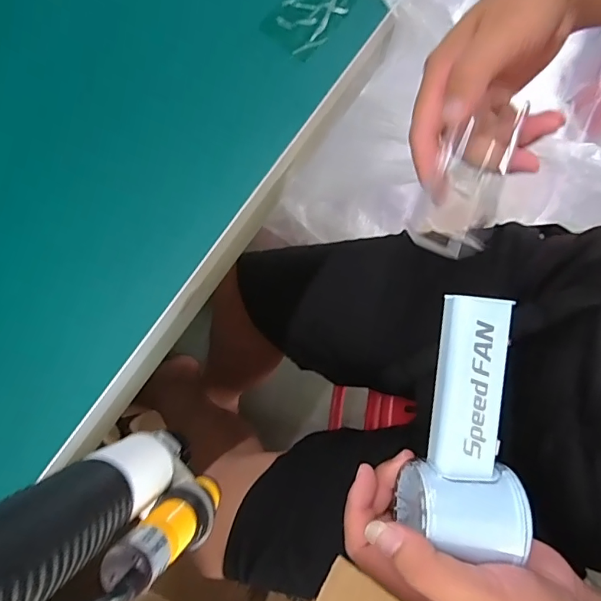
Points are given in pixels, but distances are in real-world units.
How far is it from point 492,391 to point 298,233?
483mm

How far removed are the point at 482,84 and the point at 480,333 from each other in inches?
5.49

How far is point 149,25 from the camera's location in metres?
0.501

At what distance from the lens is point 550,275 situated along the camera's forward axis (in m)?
0.391

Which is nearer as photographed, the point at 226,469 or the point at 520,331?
the point at 520,331

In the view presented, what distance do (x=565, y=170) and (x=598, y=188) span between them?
0.111ft

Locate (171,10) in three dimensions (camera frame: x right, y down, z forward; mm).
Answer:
(-134, -301, 488)

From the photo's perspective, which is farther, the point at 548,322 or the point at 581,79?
the point at 581,79

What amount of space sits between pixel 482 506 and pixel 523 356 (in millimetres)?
140

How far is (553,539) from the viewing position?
33.8 centimetres

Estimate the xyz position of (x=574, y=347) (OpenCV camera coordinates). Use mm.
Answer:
(196, 33, 335)

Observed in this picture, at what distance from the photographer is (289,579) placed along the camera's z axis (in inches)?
17.25

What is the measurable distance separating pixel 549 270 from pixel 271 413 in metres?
0.748

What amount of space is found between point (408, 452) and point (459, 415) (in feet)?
0.162

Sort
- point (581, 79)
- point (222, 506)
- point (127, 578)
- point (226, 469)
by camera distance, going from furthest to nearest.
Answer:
point (581, 79) > point (226, 469) > point (222, 506) > point (127, 578)

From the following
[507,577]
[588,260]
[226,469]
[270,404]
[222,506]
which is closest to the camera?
[507,577]

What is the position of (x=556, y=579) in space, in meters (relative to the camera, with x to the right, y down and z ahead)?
(0.139, 0.151, 0.255)

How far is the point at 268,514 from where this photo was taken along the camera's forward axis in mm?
444

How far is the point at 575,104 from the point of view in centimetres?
72.7

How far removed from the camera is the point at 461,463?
25.3cm

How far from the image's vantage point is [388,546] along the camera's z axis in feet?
0.769

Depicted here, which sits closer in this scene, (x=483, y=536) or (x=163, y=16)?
(x=483, y=536)

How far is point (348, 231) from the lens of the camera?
2.311 feet
